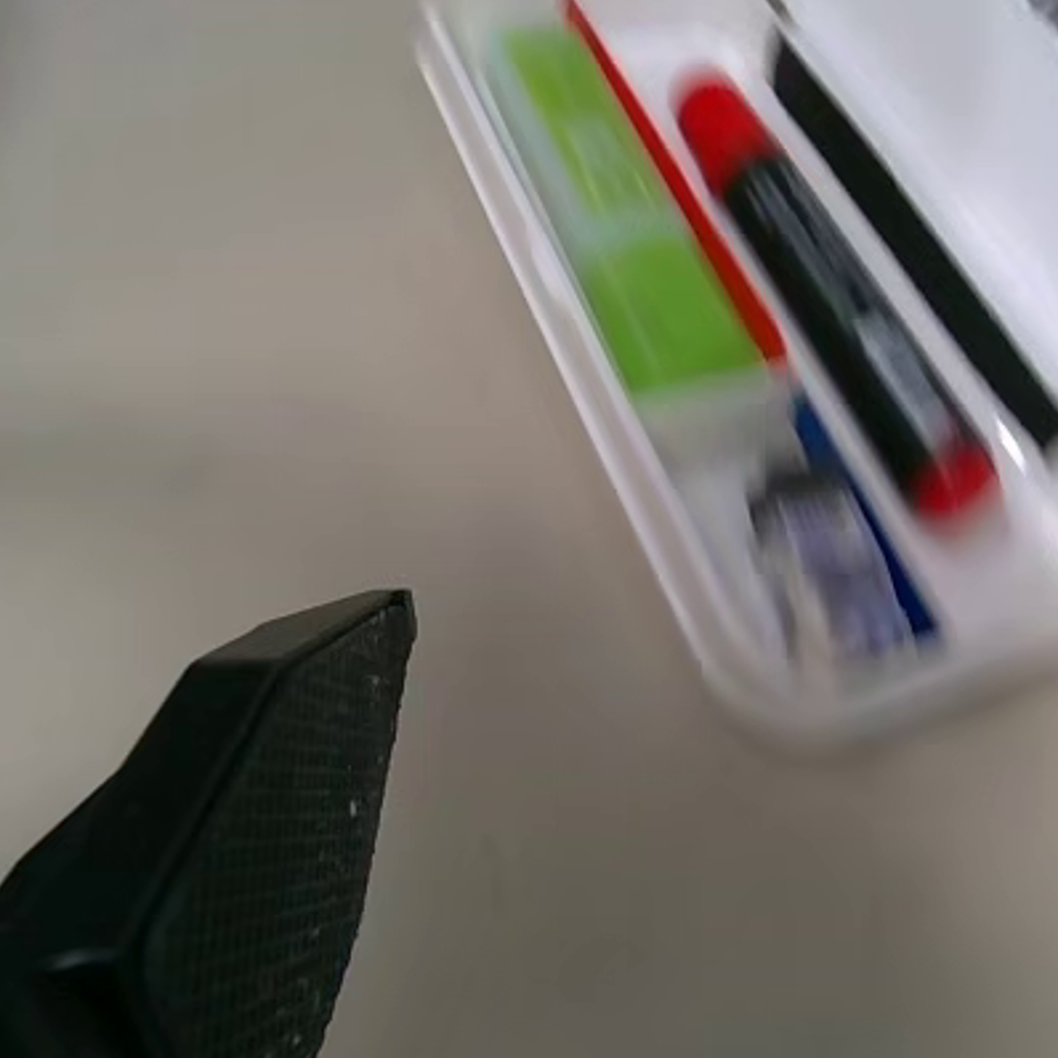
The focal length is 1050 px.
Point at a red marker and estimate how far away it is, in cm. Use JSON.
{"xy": [929, 450], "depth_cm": 19.5}
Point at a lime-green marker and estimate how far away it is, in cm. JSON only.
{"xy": [663, 312], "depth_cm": 20.6}
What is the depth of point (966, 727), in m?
0.175
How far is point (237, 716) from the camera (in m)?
0.068
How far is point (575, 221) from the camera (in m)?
0.215
